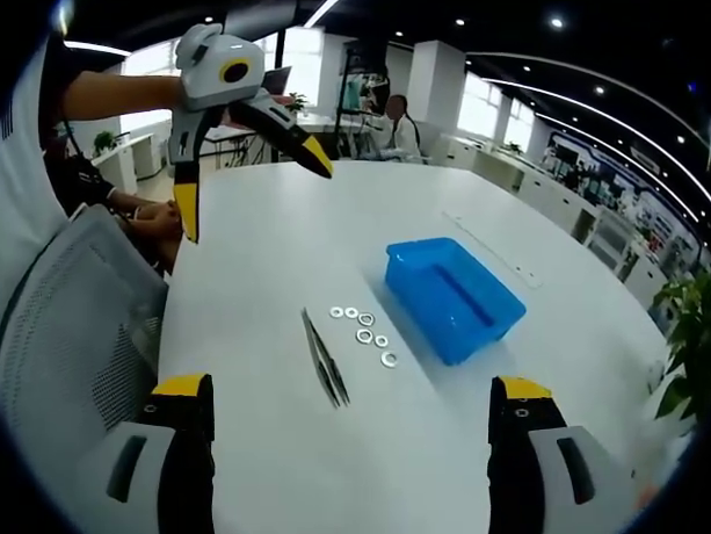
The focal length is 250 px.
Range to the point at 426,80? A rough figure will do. Approx. 3.14 meters
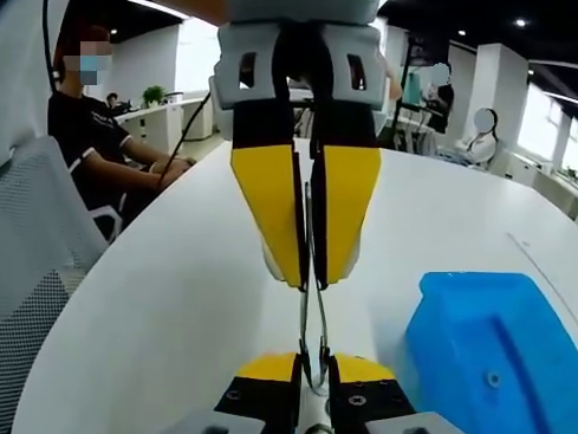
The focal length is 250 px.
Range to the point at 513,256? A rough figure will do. Approx. 0.25 meters
